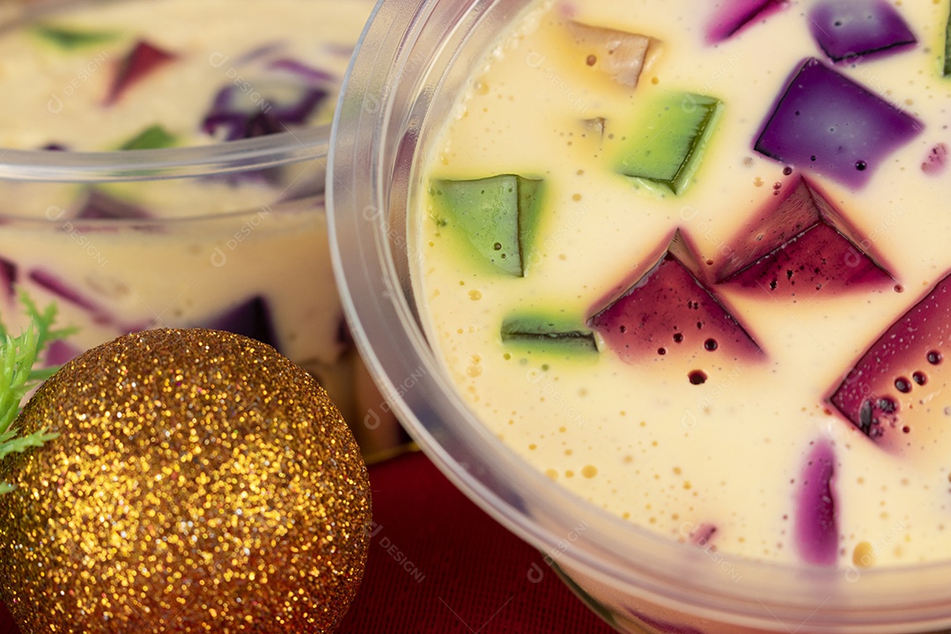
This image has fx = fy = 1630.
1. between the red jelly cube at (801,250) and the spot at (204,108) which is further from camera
spot at (204,108)
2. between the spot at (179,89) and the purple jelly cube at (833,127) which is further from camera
spot at (179,89)
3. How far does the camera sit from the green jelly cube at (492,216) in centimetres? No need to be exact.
20
